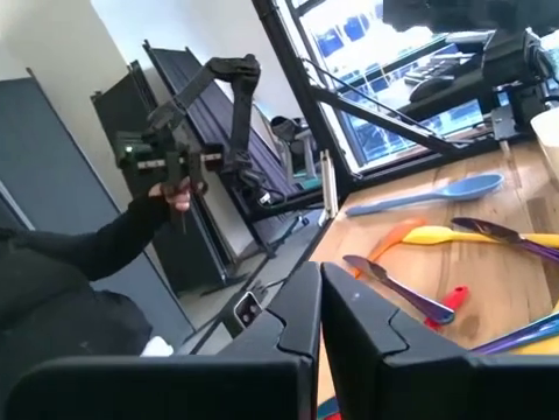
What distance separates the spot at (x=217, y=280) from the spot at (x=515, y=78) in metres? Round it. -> About 2.98 m apart.
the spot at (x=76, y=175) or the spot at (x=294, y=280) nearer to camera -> The spot at (x=294, y=280).
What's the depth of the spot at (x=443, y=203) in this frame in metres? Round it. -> 0.57 m or so.
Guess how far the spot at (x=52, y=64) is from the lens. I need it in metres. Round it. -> I'd say 3.42 m.
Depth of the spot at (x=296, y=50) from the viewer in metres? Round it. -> 0.74 m, roughly.
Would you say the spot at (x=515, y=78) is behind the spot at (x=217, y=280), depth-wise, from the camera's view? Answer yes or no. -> No.
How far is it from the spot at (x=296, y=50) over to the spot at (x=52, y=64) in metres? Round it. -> approx 3.52 m
